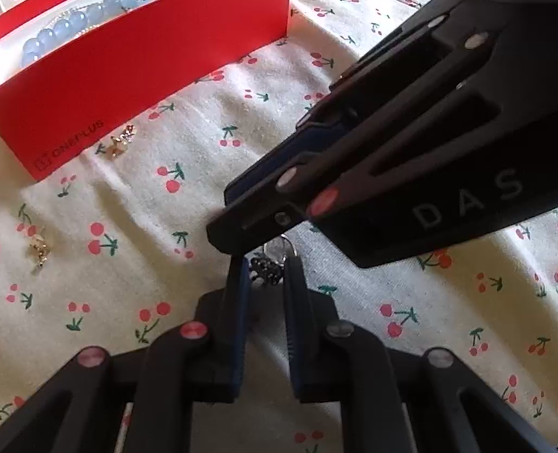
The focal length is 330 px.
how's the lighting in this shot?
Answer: soft light, with some shadow near the bottom
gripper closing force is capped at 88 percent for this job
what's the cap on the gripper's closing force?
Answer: it's capped at 88 percent.
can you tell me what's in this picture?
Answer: black gripper jaws are around a small shiny piece of jewelry on a patterned cloth, with a red box holding pale blue beads and a couple of small gold-colored pieces nearby.
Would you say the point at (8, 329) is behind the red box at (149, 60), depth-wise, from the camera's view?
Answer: No.
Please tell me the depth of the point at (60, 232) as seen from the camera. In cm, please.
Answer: I'd say 12.6 centimeters.
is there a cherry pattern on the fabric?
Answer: yes, the fabric has little cherries printed on it.
